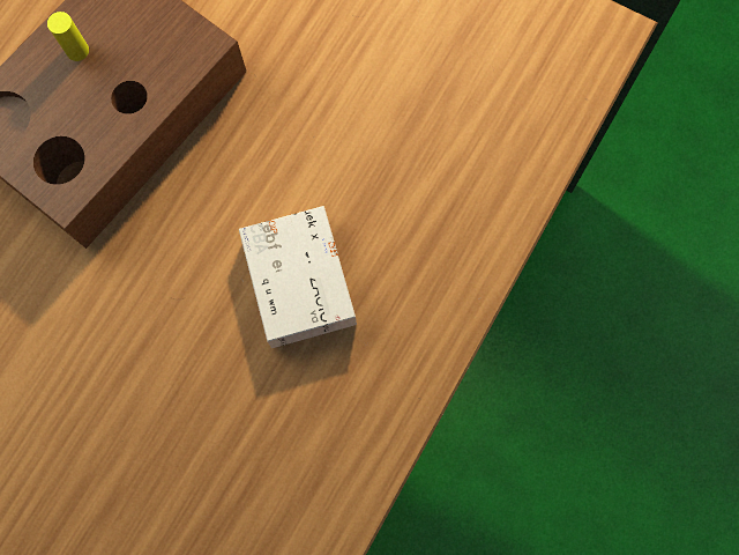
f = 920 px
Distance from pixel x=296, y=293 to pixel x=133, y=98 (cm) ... 22.3
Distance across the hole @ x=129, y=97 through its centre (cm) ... 2.9
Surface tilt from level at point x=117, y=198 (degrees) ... 90
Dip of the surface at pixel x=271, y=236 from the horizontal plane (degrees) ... 0
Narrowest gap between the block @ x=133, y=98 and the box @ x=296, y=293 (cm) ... 9.9
